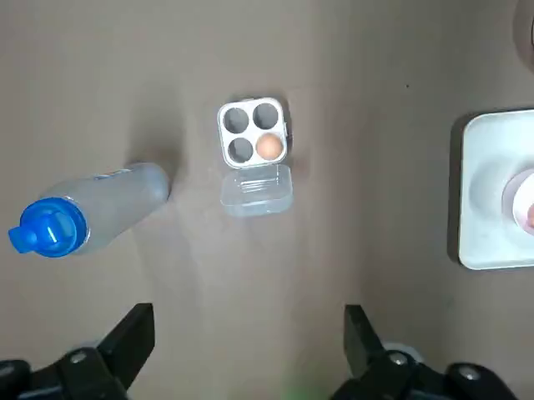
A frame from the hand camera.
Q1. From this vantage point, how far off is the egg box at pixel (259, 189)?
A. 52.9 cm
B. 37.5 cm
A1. A. 52.9 cm

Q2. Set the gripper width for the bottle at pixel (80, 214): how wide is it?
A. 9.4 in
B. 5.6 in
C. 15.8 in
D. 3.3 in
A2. D. 3.3 in

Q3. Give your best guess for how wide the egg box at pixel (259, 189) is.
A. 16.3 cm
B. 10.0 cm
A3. B. 10.0 cm

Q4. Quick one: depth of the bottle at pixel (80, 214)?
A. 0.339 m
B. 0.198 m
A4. A. 0.339 m

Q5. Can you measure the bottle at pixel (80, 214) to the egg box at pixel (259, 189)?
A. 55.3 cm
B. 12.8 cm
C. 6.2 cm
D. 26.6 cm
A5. D. 26.6 cm

